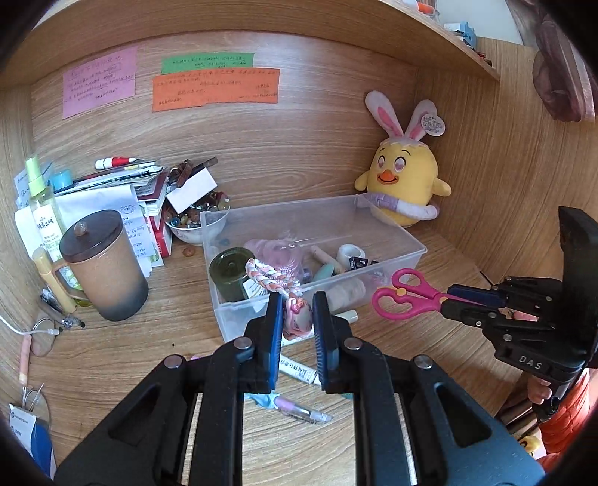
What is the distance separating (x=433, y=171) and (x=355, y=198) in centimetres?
16.2

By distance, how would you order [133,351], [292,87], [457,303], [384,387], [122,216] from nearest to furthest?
[384,387]
[457,303]
[133,351]
[122,216]
[292,87]

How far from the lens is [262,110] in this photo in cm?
33.5

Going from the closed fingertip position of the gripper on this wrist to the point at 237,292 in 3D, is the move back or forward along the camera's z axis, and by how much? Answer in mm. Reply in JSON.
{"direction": "forward", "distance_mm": 51}

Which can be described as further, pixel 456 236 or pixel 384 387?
pixel 456 236

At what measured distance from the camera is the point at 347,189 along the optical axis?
50.0cm

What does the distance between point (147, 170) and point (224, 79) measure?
0.606 ft

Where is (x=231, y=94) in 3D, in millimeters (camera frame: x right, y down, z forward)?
(-107, -234, 298)

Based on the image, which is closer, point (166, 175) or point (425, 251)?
point (425, 251)

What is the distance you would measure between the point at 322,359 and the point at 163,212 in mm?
335

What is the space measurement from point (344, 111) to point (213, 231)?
324 millimetres

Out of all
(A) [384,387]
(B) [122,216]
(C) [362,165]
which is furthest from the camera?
(C) [362,165]

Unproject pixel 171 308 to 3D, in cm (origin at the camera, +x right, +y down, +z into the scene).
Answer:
(-15.7, 8.2, 24.4)

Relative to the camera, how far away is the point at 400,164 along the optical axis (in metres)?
0.368

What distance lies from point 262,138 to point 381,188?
231mm

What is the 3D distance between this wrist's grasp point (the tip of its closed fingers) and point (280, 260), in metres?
0.133

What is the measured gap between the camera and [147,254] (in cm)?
27.9

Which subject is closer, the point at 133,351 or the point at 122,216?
the point at 133,351

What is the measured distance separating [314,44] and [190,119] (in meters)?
0.247

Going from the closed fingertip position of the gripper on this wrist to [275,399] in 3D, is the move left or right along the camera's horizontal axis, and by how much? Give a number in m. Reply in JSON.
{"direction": "left", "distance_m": 0.021}

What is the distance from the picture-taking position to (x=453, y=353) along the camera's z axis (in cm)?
21.4

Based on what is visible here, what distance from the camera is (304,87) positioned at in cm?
33.4

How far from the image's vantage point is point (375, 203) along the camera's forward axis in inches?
15.43

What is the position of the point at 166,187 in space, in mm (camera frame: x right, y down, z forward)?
(-199, -82, 295)

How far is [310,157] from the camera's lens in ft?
1.382

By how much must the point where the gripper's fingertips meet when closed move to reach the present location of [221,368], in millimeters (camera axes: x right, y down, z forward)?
(-24, 5, -69)

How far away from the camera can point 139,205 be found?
9.09 inches
